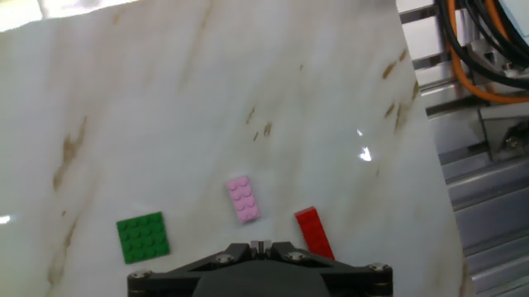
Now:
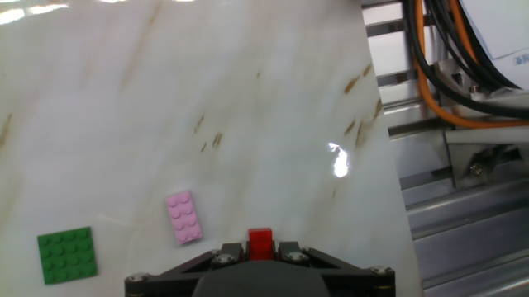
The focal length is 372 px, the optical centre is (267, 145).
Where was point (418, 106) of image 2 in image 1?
[453, 86]
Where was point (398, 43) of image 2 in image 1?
[431, 27]
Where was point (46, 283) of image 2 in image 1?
[126, 262]
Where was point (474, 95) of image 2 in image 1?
[507, 72]
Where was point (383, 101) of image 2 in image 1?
[420, 84]
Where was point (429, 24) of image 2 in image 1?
[460, 7]
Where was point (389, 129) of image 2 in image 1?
[427, 109]
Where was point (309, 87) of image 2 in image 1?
[348, 74]
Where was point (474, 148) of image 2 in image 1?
[509, 122]
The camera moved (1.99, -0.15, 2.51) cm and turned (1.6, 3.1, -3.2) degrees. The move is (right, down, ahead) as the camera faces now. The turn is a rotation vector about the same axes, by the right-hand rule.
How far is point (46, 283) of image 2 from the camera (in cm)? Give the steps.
Match in image 1: (126, 262)
Lens distortion: small
With the camera's turn undone = (126, 262) rotated by (-1.6, -3.1, 3.2) degrees = (94, 267)
Parallax in x = 94 − 46 = 48 px
Pixels from centre = 94 − 267 = -173 px
Depth = (focal length × move right − pixels from centre × move ahead) ÷ parallax = (372 × 1.99 − (-173) × 2.51) ÷ 48 = (740.28 − (-434.23)) ÷ 48 = 1174.51 ÷ 48 = 24.5 cm
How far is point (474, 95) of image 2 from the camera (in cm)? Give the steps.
Match in image 1: (507, 72)
Lens distortion: small
With the camera's turn undone = (507, 72) rotated by (-1.6, -3.1, 3.2) degrees = (482, 97)
Parallax in x = 482 − 474 = 8 px, too small to triangulate
Depth by eye ≈ 25.7 cm
